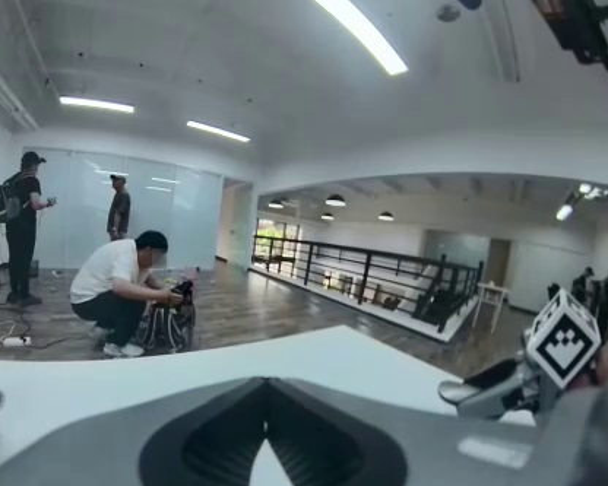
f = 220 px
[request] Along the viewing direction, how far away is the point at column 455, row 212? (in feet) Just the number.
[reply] 16.2
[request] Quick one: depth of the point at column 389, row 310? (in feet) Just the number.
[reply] 11.0
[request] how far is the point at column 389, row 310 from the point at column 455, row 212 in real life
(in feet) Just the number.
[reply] 10.6
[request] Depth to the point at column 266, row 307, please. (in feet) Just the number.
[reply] 9.2
